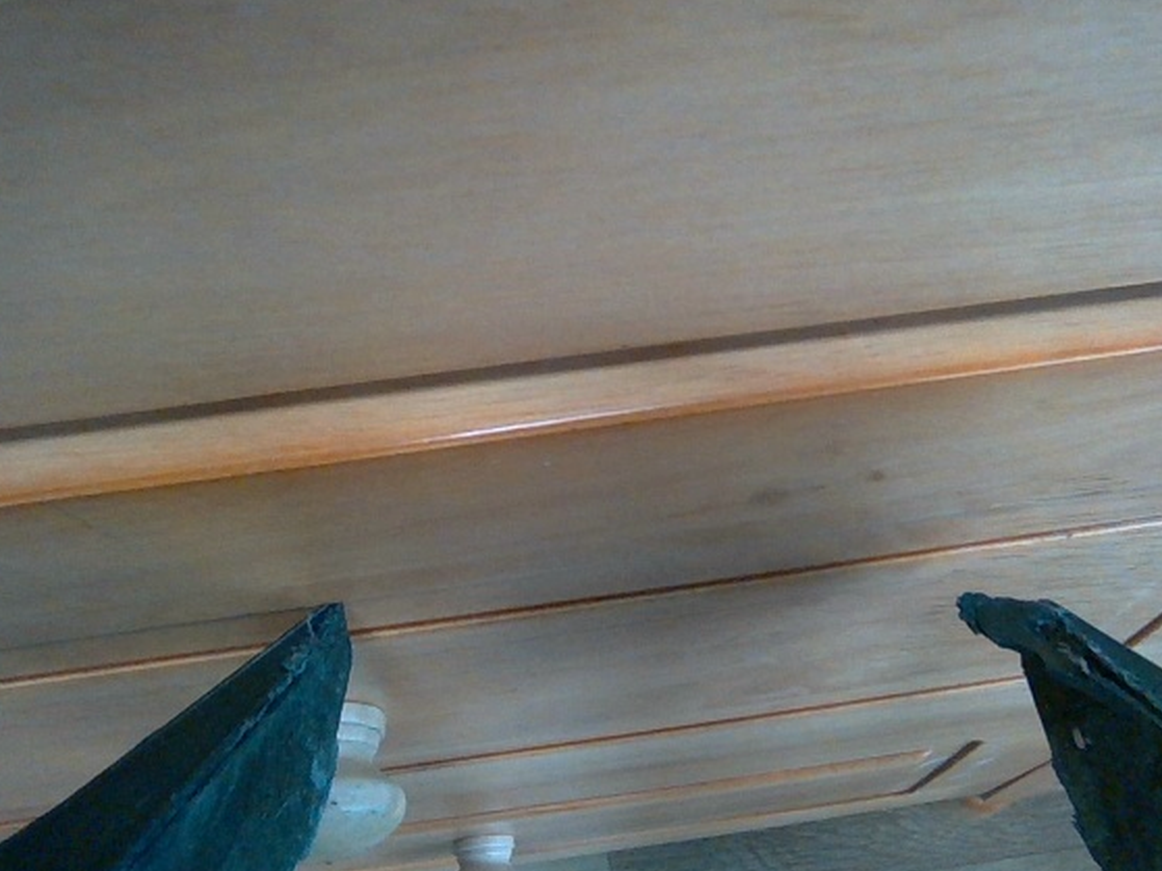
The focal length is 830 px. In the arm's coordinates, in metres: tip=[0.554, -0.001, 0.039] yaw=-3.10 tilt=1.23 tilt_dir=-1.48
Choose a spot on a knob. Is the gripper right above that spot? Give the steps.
Knob: pixel (362, 797)
Going straight down, the gripper lands at: (666, 616)
Error right in the image ~ -0.045 m
Error up in the image ~ -0.013 m
Image right, in the arm's axes = (cos(yaw), sin(yaw)) = (cos(-3.10), sin(-3.10)) = (-0.999, -0.042)
Image up, in the arm's axes = (-sin(yaw), cos(yaw)) = (0.042, -0.999)
Move = error right * image right + error up * image up = -0.045 * (-0.999, -0.042) + (-0.013) * (0.042, -0.999) = (0.044, 0.015) m
New position = tip + move = (0.554, -0.001) + (0.044, 0.015) = (0.598, 0.014) m
Length of the move = sqrt(0.044**2 + 0.015**2) = 0.046 m
Lined up (within 0.02 m)? 0.046 >= 0.02, so no
